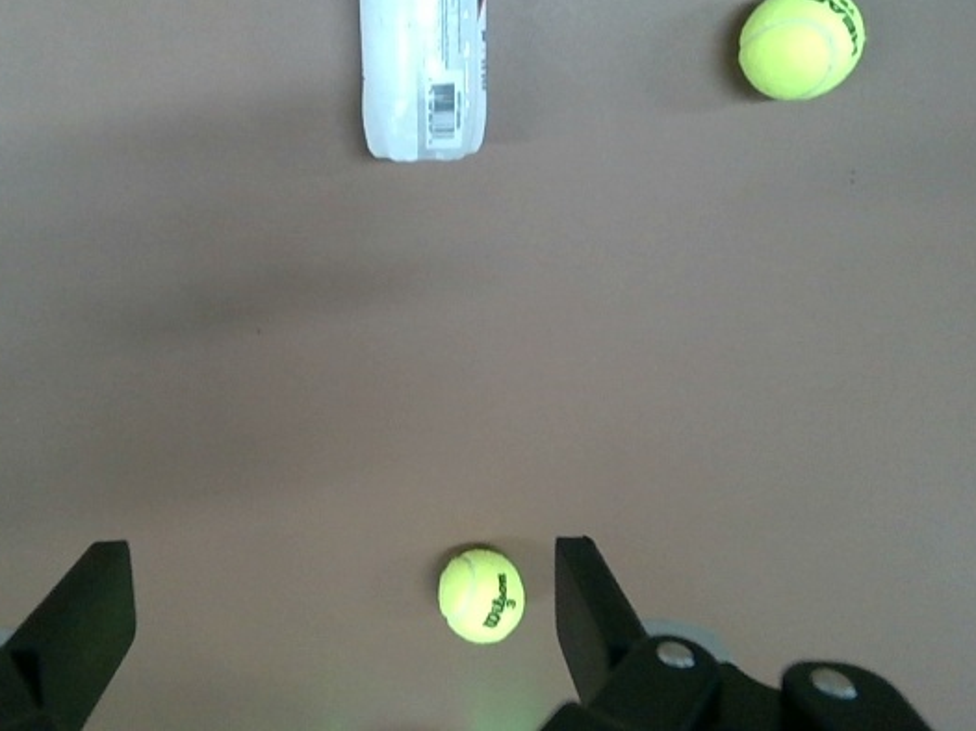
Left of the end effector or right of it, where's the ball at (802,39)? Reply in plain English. The answer is right.
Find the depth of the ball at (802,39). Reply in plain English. That's 41.3 centimetres.
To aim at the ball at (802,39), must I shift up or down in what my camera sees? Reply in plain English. Looks like up.
